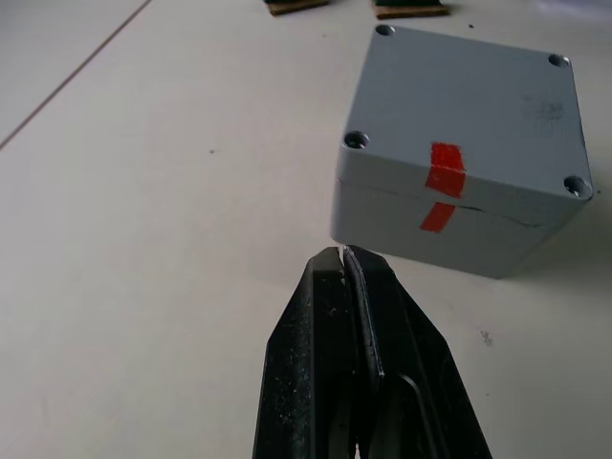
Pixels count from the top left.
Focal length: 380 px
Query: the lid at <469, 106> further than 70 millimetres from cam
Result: yep
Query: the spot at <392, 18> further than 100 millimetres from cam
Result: yep
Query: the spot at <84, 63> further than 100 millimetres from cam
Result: yep
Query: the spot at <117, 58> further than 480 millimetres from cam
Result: nope
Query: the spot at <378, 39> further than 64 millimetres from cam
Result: yep
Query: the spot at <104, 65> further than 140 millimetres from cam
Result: yep
